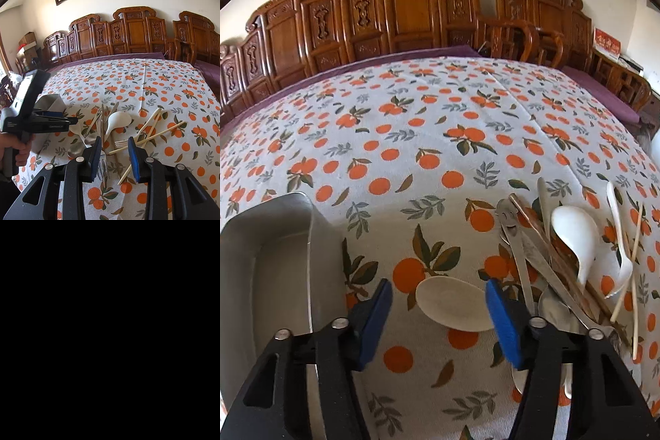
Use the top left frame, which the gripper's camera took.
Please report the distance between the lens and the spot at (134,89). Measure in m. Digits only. 0.344
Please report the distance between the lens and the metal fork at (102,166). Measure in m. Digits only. 0.181
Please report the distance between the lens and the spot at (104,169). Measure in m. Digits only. 0.177
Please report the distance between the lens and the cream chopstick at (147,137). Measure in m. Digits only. 0.204
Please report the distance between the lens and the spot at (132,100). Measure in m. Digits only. 0.303
